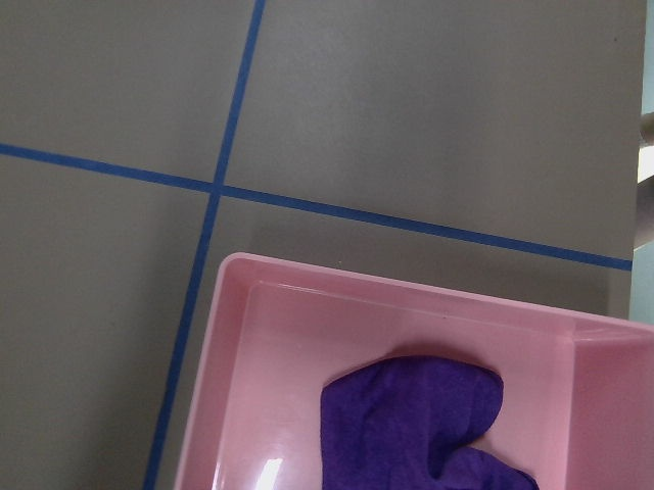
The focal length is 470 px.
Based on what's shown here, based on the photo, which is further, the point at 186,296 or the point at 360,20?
the point at 360,20

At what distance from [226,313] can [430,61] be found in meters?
0.323

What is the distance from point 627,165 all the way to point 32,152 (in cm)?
57.9

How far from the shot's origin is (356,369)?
0.421 m

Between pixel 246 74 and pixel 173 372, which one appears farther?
pixel 246 74

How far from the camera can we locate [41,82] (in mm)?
459

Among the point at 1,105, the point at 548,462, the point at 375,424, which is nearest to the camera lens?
the point at 375,424

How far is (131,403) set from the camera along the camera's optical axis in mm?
411

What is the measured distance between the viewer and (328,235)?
1.460 ft

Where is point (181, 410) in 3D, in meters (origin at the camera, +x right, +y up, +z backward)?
(-0.128, -0.146, -0.411)

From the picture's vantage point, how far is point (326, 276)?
0.346 m

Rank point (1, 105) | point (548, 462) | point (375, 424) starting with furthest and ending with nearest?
point (1, 105), point (548, 462), point (375, 424)

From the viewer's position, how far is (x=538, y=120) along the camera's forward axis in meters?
0.474

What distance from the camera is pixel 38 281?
1.394 feet

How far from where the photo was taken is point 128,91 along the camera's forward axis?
0.461m

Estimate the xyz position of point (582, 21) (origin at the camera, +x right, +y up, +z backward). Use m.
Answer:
(0.268, 0.234, -0.495)

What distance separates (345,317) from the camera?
16.88 inches

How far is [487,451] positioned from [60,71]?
53.5cm

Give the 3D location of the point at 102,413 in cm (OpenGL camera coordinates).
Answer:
(-19.5, -14.8, -40.8)

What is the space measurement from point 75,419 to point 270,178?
0.895ft

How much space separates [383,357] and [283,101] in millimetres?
264

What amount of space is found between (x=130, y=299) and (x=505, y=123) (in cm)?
39.7

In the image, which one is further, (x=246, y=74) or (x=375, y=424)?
(x=246, y=74)
